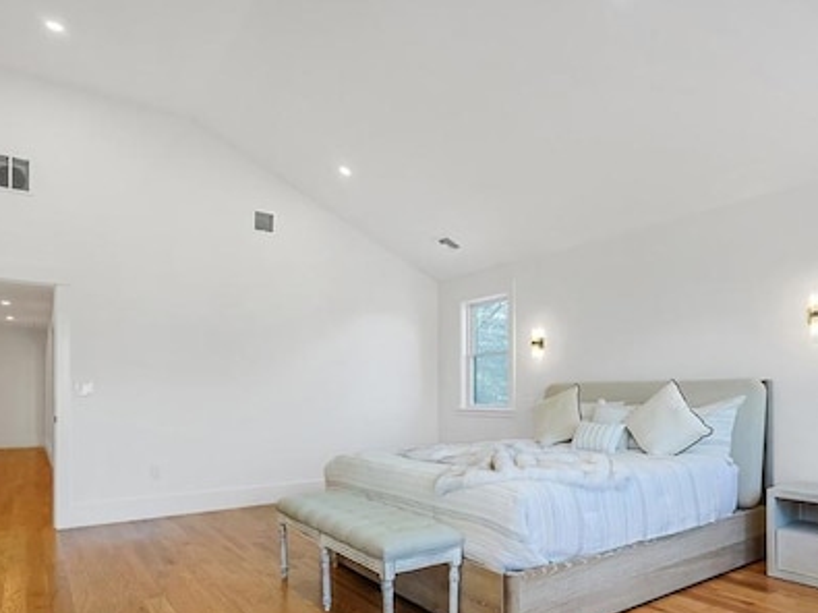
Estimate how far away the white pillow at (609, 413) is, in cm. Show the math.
Edge pixels: (592, 410), (630, 414)
True size ~ 30.4 cm
Size in pixels = sqrt((630 - 592)**2 + (414 - 410)**2) = 38 px
Focal length ~ 580 px
Distance = focal length * true size / size in pixels = 580 * 30.4 / 38 = 464.0 cm
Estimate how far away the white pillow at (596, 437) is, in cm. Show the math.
Edge pixels: (573, 436), (627, 439)
True size ~ 41.1 cm
Size in pixels = sqrt((627 - 573)**2 + (439 - 436)**2) = 54 px
Distance = focal length * true size / size in pixels = 580 * 41.1 / 54 = 441.4 cm
